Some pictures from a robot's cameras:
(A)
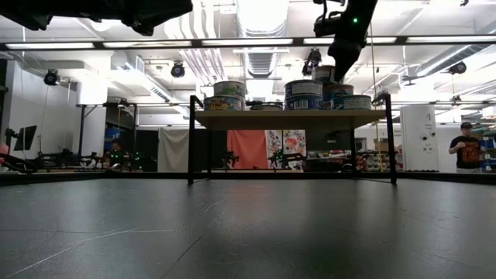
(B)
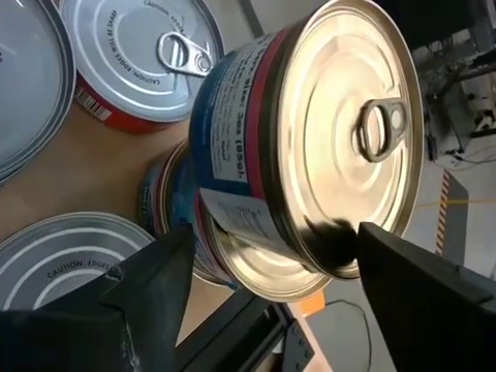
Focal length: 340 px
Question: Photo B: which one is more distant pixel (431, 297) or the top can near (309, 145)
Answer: the top can near (309, 145)

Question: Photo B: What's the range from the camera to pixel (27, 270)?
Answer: 13.2 cm

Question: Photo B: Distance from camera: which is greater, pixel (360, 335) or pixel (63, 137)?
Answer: pixel (360, 335)

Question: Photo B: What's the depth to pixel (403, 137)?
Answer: 12.5 cm

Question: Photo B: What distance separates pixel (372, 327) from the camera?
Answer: 188.9 cm

